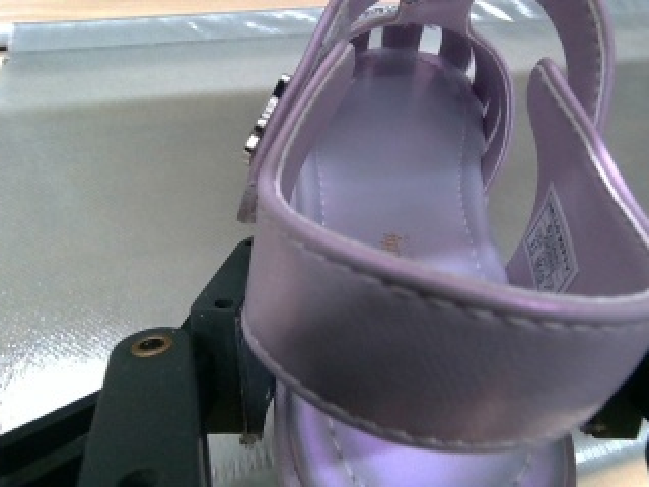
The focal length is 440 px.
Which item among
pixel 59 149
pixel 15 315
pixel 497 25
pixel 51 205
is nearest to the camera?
pixel 15 315

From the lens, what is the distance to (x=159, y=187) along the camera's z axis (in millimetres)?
176

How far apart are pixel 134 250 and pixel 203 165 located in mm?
47

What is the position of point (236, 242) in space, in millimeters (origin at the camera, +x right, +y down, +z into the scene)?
(-31, 0, 158)

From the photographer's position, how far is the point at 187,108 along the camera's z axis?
0.210 metres

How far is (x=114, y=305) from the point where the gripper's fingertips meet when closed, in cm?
9.3

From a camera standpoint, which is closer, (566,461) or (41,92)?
(566,461)

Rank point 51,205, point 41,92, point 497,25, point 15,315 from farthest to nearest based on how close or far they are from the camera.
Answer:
point 497,25, point 41,92, point 51,205, point 15,315

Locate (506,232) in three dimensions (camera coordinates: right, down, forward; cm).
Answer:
(6.9, -0.4, 16.1)

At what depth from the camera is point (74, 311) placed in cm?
14.2

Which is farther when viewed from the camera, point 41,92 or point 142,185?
point 41,92

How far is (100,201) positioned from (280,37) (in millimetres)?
146

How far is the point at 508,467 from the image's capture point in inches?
3.10

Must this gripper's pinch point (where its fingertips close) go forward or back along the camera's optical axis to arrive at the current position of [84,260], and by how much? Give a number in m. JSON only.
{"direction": "forward", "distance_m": 0.043}

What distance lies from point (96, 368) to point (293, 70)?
0.171 meters

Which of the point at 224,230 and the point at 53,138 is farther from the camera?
the point at 53,138

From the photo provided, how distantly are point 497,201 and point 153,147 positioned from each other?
0.476 ft

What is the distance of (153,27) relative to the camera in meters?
0.258

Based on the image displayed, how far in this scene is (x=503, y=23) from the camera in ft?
0.921

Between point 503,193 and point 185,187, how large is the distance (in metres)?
0.127

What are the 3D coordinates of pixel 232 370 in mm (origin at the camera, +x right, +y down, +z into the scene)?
(-15, 21, 74)

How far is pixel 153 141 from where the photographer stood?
0.637 ft

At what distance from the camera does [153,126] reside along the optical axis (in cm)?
20.1

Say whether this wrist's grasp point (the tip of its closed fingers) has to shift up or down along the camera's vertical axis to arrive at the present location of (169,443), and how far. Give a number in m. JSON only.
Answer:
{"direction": "down", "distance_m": 0.017}

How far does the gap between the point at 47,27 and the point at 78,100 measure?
0.076 meters

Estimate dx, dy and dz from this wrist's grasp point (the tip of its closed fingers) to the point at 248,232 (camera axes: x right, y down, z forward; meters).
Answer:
(-0.048, -0.010, 0.050)

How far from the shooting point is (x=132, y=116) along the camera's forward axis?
20.5 centimetres
